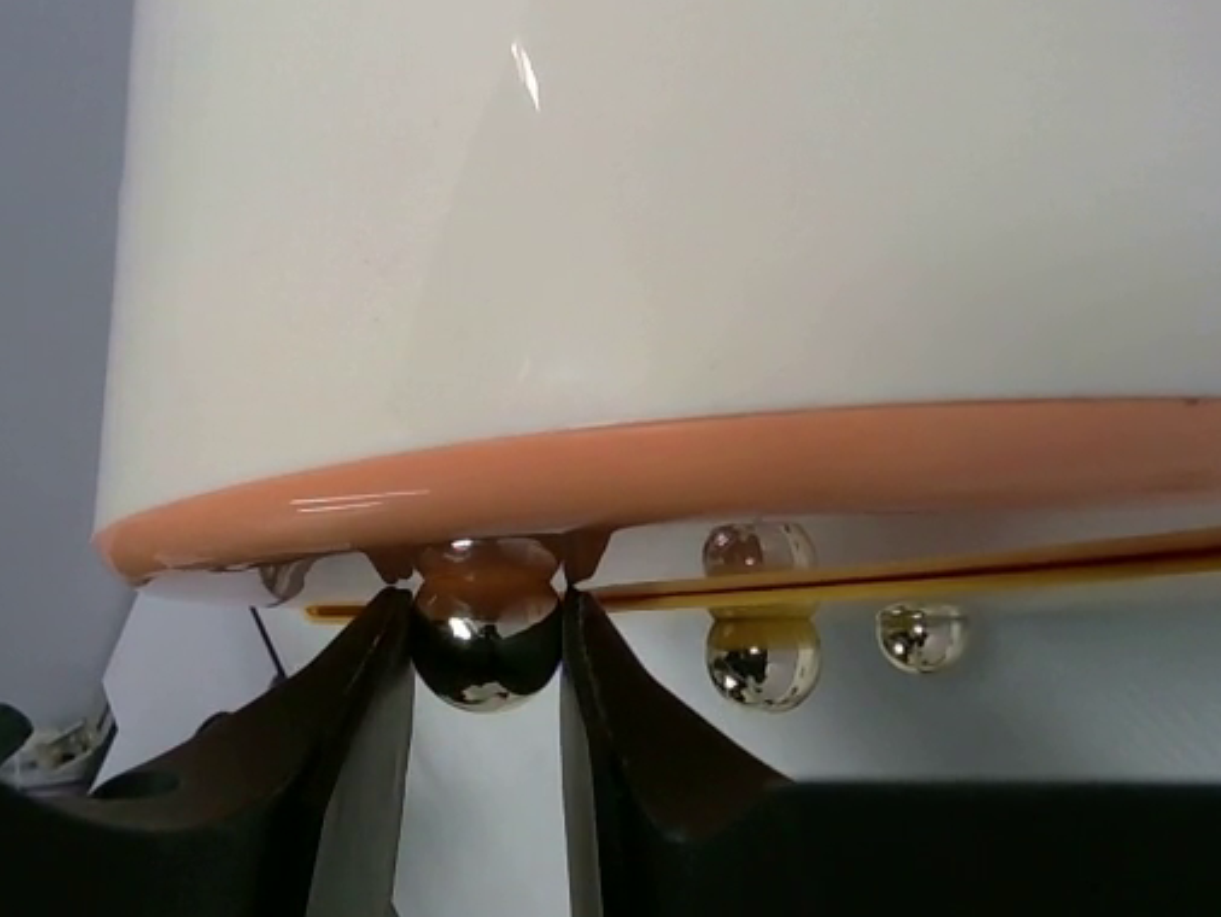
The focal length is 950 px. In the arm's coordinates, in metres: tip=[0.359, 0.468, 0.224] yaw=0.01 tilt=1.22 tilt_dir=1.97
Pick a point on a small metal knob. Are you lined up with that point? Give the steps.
Small metal knob: at (488, 604)
Where the gripper would land, going straight down: (491, 614)
Error right in the image ≈ 0.018 m
Error up in the image ≈ 0.000 m
Image right, in the arm's axes = (cos(yaw), sin(yaw)) = (cos(0.01), sin(0.01)) = (1.000, 0.010)
Image up, in the arm's axes = (-sin(yaw), cos(yaw)) = (-0.010, 1.000)
Move = error right * image right + error up * image up = 0.018 * (1.000, 0.010) + 0.000 * (-0.010, 1.000) = (0.018, 0.000) m
Goal = tip + move = (0.359, 0.468) + (0.018, 0.000) = (0.377, 0.468) m
Length of the move = sqrt(0.018^2 + 0.000^2) = 0.018 m
Lined up (within 0.02 m)? 0.018 < 0.02, so yes
